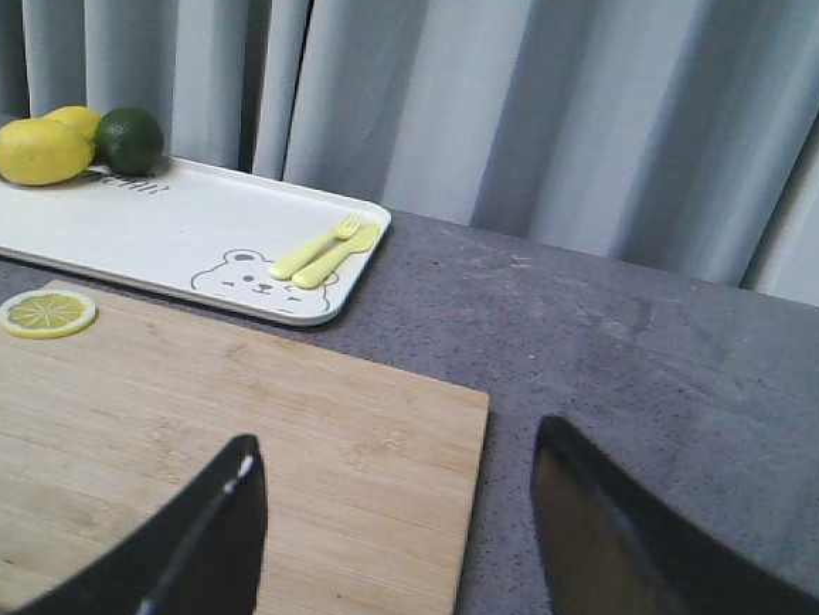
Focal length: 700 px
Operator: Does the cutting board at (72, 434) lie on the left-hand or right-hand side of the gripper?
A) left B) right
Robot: A) left
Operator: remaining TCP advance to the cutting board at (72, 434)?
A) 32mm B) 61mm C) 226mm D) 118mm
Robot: C) 226mm
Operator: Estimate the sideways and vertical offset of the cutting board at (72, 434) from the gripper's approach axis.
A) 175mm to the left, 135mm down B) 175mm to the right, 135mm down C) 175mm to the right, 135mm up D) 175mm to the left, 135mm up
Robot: A) 175mm to the left, 135mm down
